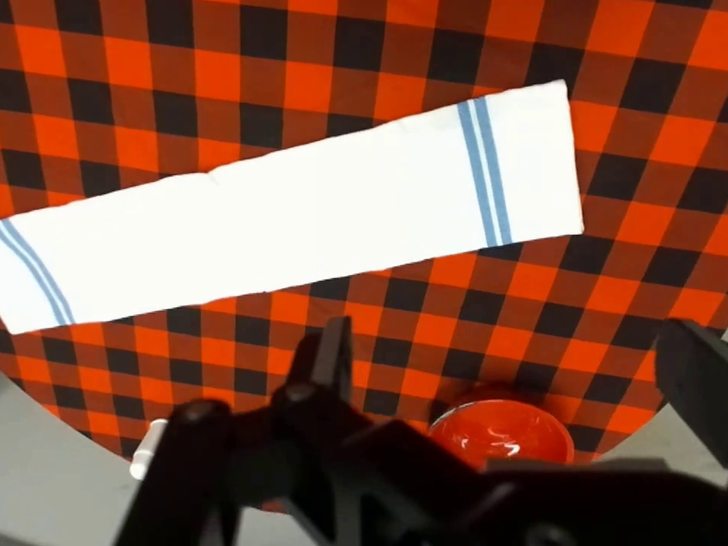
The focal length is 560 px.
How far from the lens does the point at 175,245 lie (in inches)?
23.54

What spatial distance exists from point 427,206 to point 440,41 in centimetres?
14.6

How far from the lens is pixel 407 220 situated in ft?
1.757

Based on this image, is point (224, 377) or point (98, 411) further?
point (98, 411)

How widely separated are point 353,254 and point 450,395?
0.219 m

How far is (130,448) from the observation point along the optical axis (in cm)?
79.5

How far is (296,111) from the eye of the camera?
1.645ft

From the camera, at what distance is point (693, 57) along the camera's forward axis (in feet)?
1.392

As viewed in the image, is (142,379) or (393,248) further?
(142,379)

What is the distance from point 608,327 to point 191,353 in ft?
1.561

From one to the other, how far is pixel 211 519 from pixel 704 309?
22.87 inches

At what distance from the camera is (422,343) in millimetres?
618

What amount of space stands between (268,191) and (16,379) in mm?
465

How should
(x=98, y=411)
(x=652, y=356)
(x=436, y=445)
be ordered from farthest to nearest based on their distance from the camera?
1. (x=98, y=411)
2. (x=652, y=356)
3. (x=436, y=445)

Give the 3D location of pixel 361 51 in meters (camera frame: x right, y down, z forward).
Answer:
(-0.002, -0.185, 0.465)

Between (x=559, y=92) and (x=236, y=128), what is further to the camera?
(x=236, y=128)

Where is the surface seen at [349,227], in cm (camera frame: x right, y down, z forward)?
(-1.4, -4.5, 55.0)

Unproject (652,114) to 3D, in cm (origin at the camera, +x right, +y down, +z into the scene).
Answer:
(24.0, -13.3, 45.0)

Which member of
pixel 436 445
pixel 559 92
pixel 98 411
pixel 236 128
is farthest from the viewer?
pixel 98 411

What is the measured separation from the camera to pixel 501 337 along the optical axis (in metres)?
0.596

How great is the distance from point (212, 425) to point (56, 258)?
615 mm

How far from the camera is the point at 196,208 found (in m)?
0.569

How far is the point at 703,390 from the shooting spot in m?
0.133
